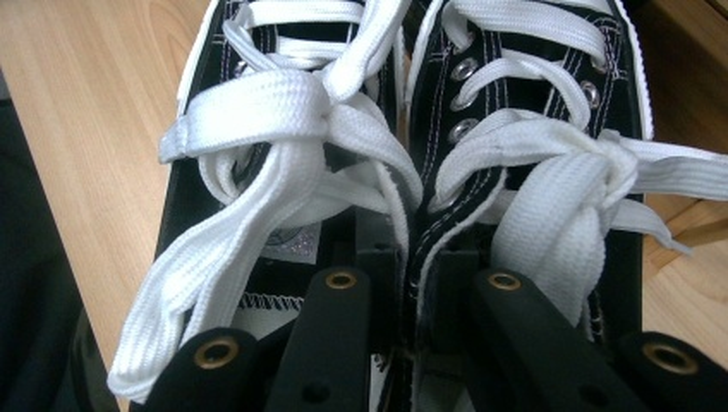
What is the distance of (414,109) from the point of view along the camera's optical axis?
0.126m

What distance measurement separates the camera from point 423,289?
0.086 meters

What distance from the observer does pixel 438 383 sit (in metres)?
0.085

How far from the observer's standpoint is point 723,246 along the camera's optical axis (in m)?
0.247

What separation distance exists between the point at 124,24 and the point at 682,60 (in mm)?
439

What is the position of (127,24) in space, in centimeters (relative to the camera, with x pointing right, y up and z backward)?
(-19.2, 14.8, -30.2)

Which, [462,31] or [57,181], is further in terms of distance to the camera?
[57,181]

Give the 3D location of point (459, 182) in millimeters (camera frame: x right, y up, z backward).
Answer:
(24, 6, -92)

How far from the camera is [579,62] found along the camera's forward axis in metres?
0.116

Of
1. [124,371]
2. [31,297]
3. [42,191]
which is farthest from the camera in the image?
[42,191]

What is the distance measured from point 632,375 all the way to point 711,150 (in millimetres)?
297

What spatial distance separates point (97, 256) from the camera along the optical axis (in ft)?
0.804

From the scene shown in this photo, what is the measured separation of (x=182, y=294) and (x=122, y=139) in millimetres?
240

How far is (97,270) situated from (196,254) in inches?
8.31

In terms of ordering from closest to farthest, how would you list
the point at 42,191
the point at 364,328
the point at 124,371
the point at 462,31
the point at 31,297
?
the point at 364,328, the point at 124,371, the point at 462,31, the point at 31,297, the point at 42,191

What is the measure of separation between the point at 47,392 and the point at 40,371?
0.65 inches

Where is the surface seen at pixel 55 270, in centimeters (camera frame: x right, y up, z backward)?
(-24.5, -5.2, -29.5)

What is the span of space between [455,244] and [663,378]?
42mm

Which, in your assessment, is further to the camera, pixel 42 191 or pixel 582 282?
pixel 42 191

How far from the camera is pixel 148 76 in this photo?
11.30 inches

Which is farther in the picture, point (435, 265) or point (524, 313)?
point (435, 265)

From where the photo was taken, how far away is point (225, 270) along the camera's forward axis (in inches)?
3.26

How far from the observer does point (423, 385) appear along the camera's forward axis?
0.282 feet
